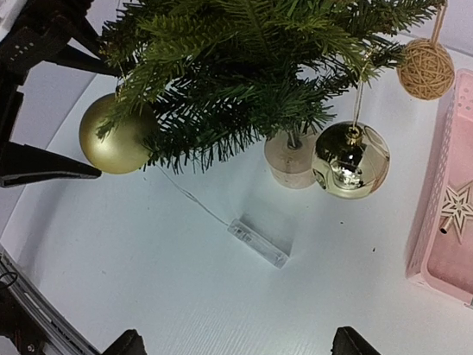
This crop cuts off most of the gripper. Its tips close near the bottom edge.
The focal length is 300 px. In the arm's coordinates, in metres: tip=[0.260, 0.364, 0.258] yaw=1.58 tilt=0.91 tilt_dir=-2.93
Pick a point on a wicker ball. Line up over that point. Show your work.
Wicker ball: pixel (425, 67)
Spot straight below the gripper: (297, 326)
Offset right in the picture ≈ 0.143 m
Offset up in the picture ≈ 0.181 m
Picture right, in the arm's axes = (cos(yaw), sin(yaw)) = (cos(1.58), sin(1.58)) = (-0.009, 1.000)
Picture up, in the arm's axes = (-sin(yaw), cos(yaw)) = (-1.000, -0.009)
Move = offset right · picture right + offset up · picture up = 0.143 · (-0.009, 1.000) + 0.181 · (-1.000, -0.009) = (-0.182, 0.141) m
Target = tip + move = (0.260, 0.364) + (-0.182, 0.141) = (0.078, 0.505) m
Length of the move = √((-0.182)² + 0.141²) = 0.230 m
Lined up already (within 0.02 m)? 0.230 ≥ 0.02, so no
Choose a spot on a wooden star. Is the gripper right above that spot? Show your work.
Wooden star: pixel (456, 206)
Spot straight below the gripper: (297, 326)
Offset right in the picture ≈ 0.222 m
Offset up in the picture ≈ 0.119 m
Picture right, in the arm's axes = (cos(yaw), sin(yaw)) = (cos(1.58), sin(1.58)) = (-0.009, 1.000)
Picture up, in the arm's axes = (-sin(yaw), cos(yaw)) = (-1.000, -0.009)
Move = offset right · picture right + offset up · picture up = 0.222 · (-0.009, 1.000) + 0.119 · (-1.000, -0.009) = (-0.121, 0.221) m
Target = tip + move = (0.260, 0.364) + (-0.121, 0.221) = (0.139, 0.585) m
Length of the move = √((-0.121)² + 0.221²) = 0.252 m
Lined up (within 0.02 m)? 0.252 ≥ 0.02, so no
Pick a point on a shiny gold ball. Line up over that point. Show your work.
Shiny gold ball: pixel (350, 159)
Spot straight below the gripper: (297, 326)
Offset right in the picture ≈ 0.059 m
Offset up in the picture ≈ 0.106 m
Picture right, in the arm's axes = (cos(yaw), sin(yaw)) = (cos(1.58), sin(1.58)) = (-0.009, 1.000)
Picture up, in the arm's axes = (-sin(yaw), cos(yaw)) = (-1.000, -0.009)
Move = offset right · picture right + offset up · picture up = 0.059 · (-0.009, 1.000) + 0.106 · (-1.000, -0.009) = (-0.107, 0.058) m
Target = tip + move = (0.260, 0.364) + (-0.107, 0.058) = (0.153, 0.422) m
Length of the move = √((-0.107)² + 0.058²) = 0.122 m
Lined up already (within 0.02 m)? 0.122 ≥ 0.02, so no
